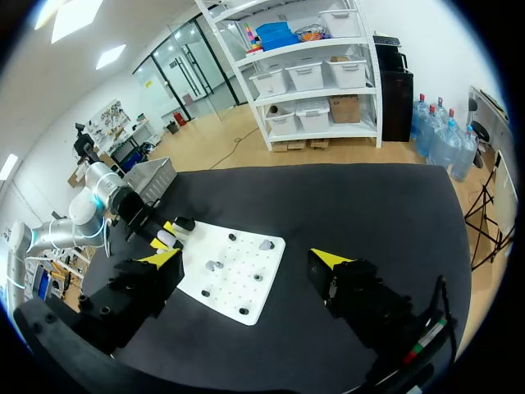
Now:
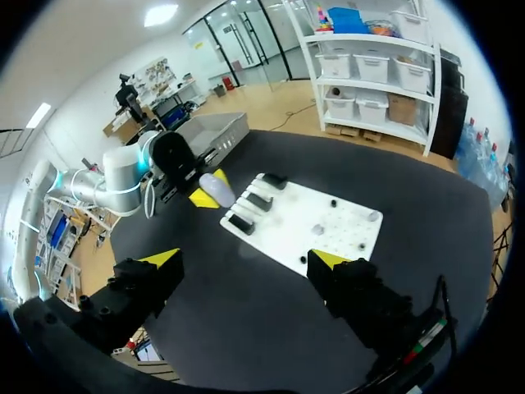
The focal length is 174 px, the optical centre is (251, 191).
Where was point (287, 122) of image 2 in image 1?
[235, 150]
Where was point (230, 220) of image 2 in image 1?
hidden
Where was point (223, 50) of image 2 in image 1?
[171, 86]
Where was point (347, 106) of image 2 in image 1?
[288, 121]
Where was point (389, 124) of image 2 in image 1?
[334, 127]
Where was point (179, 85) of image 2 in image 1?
[133, 127]
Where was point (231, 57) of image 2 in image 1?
[180, 92]
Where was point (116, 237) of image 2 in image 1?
[87, 286]
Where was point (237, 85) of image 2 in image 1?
[188, 119]
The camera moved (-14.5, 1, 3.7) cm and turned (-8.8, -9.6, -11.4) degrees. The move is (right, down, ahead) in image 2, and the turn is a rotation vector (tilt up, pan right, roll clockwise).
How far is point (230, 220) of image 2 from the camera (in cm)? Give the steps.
Match in image 1: hidden, so can't triangulate
Depth by eye ≈ 34.1 cm
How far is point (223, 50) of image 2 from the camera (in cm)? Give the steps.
Match in image 1: (171, 86)
Lens distortion: too large to triangulate
Depth by eye ≈ 308.6 cm
